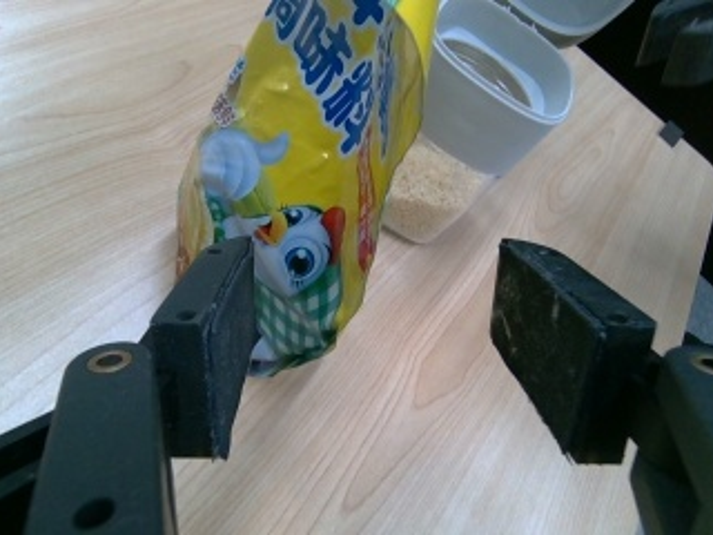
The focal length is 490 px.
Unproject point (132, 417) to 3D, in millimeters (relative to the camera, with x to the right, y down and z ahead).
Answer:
(-28, 19, 59)

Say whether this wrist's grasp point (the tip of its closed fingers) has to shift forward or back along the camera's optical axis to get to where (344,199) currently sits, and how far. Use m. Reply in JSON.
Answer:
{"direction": "forward", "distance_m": 0.029}

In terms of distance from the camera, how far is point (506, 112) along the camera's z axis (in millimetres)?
201

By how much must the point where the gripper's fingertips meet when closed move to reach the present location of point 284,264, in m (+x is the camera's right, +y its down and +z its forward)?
(-0.025, -0.003, 0.036)

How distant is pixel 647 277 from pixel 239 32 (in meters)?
0.34

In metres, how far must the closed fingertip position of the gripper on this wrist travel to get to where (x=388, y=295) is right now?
0.15

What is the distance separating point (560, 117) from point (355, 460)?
0.555ft

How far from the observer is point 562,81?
0.782 ft

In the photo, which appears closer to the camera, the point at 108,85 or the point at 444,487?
the point at 444,487

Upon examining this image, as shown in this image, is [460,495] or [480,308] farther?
[480,308]

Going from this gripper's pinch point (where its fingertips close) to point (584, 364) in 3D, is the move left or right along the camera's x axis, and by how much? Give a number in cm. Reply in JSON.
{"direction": "right", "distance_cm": 3.2}

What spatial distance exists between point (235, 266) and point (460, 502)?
17.6cm

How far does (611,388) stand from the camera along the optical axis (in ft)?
0.24

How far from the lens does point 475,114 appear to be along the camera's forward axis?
8.04 inches

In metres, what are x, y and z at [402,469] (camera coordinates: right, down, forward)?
(0.020, 0.088, 0.212)

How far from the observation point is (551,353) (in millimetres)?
85

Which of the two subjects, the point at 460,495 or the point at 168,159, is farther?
the point at 168,159

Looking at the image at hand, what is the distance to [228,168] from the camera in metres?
0.16

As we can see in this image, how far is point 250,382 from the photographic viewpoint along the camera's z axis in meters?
0.20

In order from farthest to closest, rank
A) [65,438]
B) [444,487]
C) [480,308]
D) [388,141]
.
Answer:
[480,308] > [444,487] > [388,141] > [65,438]

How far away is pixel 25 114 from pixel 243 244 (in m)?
0.18

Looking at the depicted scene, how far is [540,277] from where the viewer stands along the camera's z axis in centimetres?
8.9

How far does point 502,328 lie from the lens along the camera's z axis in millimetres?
106

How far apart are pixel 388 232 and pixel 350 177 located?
14.0 cm

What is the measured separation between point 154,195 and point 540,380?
197 mm

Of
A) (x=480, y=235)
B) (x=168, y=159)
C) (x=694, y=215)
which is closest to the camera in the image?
(x=168, y=159)

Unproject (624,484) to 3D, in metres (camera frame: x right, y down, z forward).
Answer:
(0.142, 0.115, 0.263)
